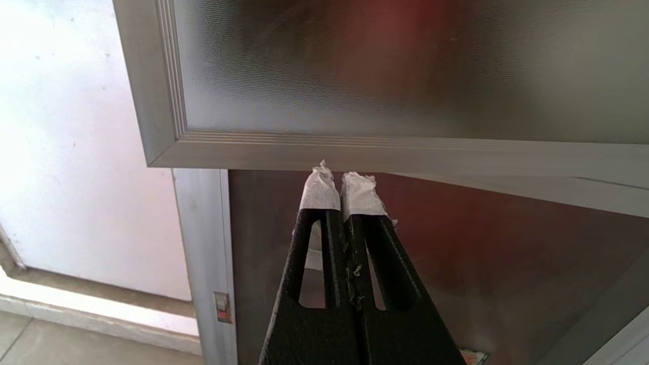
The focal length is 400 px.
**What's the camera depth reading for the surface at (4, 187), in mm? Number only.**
894

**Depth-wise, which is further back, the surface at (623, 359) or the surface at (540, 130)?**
surface at (623, 359)

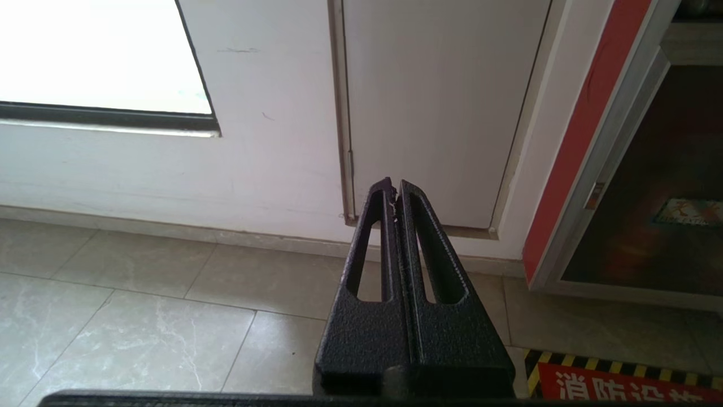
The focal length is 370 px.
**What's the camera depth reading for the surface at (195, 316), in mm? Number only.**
1348

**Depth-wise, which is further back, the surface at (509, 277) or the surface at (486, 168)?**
surface at (509, 277)

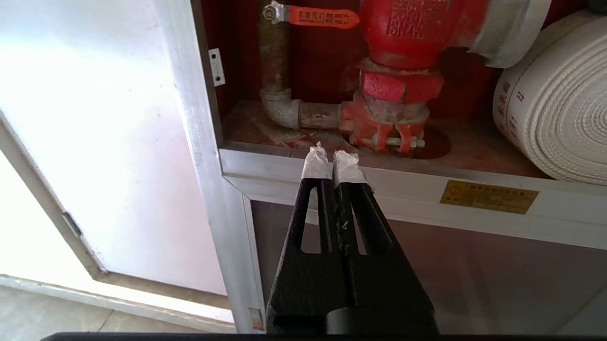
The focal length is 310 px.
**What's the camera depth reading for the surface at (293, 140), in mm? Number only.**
403

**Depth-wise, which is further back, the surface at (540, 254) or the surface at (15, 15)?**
surface at (15, 15)

